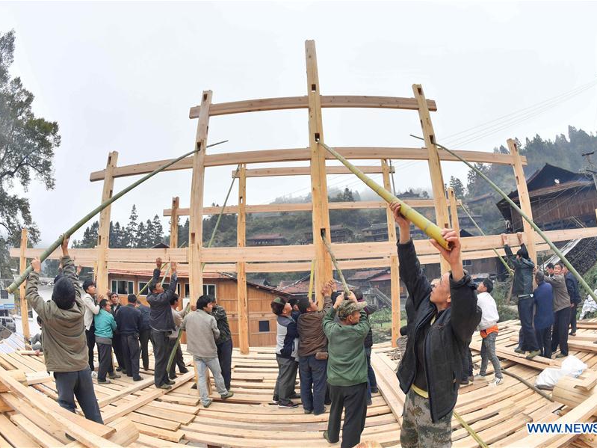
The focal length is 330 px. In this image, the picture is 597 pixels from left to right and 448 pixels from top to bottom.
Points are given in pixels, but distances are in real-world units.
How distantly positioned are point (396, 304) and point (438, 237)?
20.3 ft

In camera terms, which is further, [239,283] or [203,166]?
[239,283]

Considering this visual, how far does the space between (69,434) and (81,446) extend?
0.21m

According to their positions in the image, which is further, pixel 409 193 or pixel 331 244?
pixel 409 193

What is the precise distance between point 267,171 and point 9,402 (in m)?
7.68

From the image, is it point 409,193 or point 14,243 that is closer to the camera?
point 14,243

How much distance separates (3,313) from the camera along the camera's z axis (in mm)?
30566

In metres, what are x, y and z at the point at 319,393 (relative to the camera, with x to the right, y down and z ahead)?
(0.32, 2.57, 4.97)

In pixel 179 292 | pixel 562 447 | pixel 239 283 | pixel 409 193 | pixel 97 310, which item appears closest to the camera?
pixel 562 447

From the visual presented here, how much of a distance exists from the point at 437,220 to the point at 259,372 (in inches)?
181

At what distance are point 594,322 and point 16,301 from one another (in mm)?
35169

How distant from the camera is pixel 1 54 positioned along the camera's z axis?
25599mm

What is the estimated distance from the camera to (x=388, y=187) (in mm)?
9634

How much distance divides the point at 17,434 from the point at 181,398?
9.71ft

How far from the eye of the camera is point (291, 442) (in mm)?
4072

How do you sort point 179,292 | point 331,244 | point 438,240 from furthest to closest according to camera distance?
point 179,292 → point 331,244 → point 438,240

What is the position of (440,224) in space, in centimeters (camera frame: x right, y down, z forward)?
(251, 0, 572)

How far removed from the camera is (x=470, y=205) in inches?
2120

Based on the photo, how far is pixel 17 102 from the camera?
83.4ft

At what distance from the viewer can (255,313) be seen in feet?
61.8

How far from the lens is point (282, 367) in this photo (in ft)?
18.1

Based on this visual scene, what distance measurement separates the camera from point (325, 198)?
5679 mm

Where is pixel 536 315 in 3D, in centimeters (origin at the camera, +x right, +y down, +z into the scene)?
(480, 185, 647)
